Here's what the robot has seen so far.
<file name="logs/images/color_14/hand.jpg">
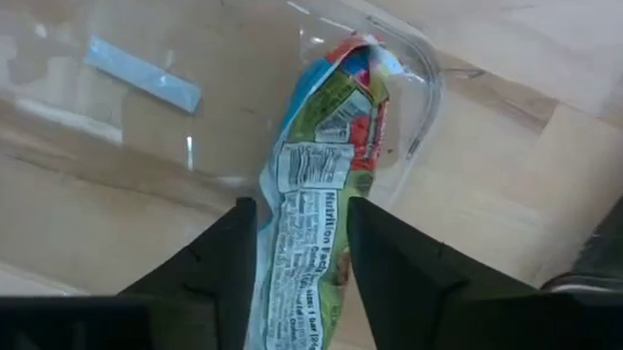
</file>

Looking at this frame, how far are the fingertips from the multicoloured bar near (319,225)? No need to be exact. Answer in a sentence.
The multicoloured bar near (319,225) is 2 cm away.
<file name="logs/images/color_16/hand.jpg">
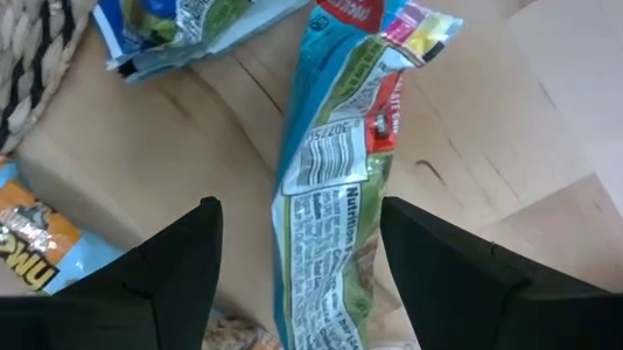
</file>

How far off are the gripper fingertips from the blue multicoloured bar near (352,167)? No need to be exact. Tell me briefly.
About 2 cm from the blue multicoloured bar near (352,167).
